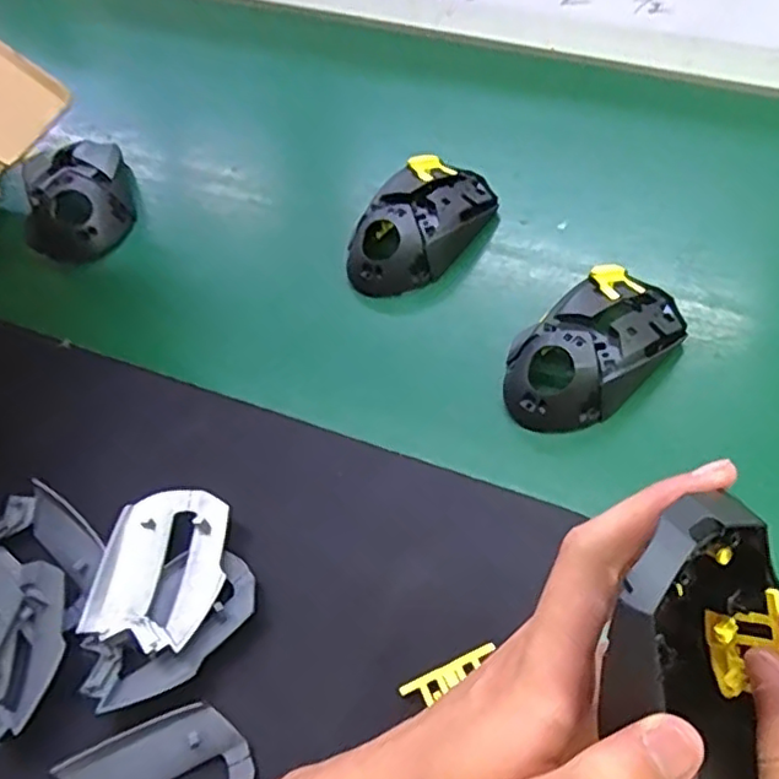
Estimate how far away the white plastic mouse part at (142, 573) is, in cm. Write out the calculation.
Opposite edges: (204, 490), (146, 654)
Actual size ≈ 8.3 cm
Apparent size = √((204 - 146)² + (654 - 490)²) = 174 px
Focal length ≈ 710 px
Depth = focal length × actual size / apparent size = 710 × 8.3 / 174 = 33.9 cm
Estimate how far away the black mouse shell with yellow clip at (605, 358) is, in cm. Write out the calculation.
Opposite edges: (658, 287), (519, 426)
Actual size ≈ 11.0 cm
Apparent size = √((658 - 519)² + (426 - 287)²) = 197 px
Depth = focal length × actual size / apparent size = 710 × 11.0 / 197 = 39.6 cm
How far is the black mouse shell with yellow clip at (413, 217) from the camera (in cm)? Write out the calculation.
Opposite edges: (467, 169), (359, 293)
Actual size ≈ 10.7 cm
Apparent size = √((467 - 359)² + (293 - 169)²) = 164 px
Depth = focal length × actual size / apparent size = 710 × 10.7 / 164 = 46.3 cm
